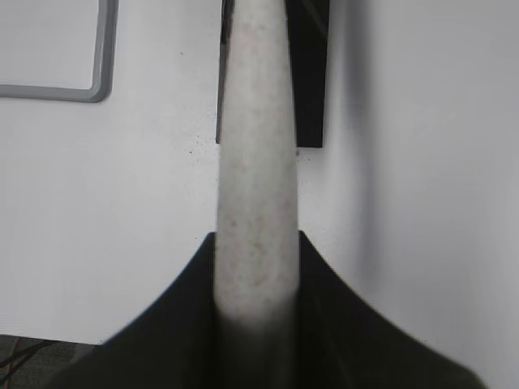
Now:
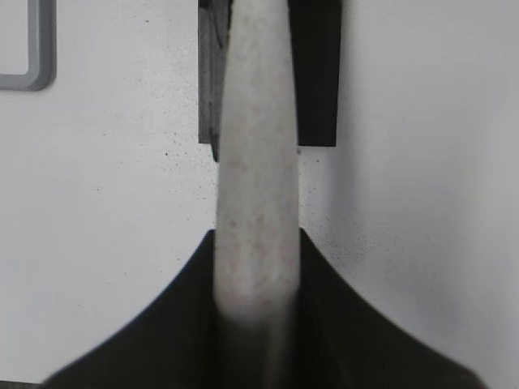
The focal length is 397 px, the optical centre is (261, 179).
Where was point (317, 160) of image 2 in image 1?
[308, 159]
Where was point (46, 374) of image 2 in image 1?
[79, 336]
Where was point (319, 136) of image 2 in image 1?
[309, 139]
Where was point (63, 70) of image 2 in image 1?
[117, 88]
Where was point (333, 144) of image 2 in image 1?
[320, 145]
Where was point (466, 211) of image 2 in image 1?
[427, 201]
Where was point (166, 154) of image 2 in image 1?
[190, 152]
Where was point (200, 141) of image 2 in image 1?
[217, 142]
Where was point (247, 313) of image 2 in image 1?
moved
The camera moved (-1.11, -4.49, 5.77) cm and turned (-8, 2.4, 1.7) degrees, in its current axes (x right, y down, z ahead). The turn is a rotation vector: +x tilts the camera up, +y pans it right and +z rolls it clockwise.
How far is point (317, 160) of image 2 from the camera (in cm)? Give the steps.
Match in image 1: (308, 159)
Lens distortion: small
With the camera's turn undone = (308, 159) rotated by (8, -2.4, -1.7) degrees = (290, 102)
Shift in y = 102 - 160 = -58 px
Pixels from centre = 102 - 179 = -77 px
Depth = (focal length * move down - pixels from centre * move ahead) / shift = (397 * (-4.49) - (-77) * 5.77) / (-58) = (-1782.53 - (-444.29)) / (-58) = -1338.24 / (-58) = 23.1 cm
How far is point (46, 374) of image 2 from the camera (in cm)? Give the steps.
Match in image 1: (79, 336)
Lens distortion: small
With the camera's turn undone = (79, 336) rotated by (8, -2.4, -1.7) degrees = (71, 283)
Shift in y = 283 - 374 = -91 px
Pixels from centre = 283 - 179 = 104 px
Depth = (focal length * move down - pixels from centre * move ahead) / shift = (397 * (-4.49) - 104 * 5.77) / (-91) = (-1782.53 - 600.08) / (-91) = -2382.61 / (-91) = 26.2 cm
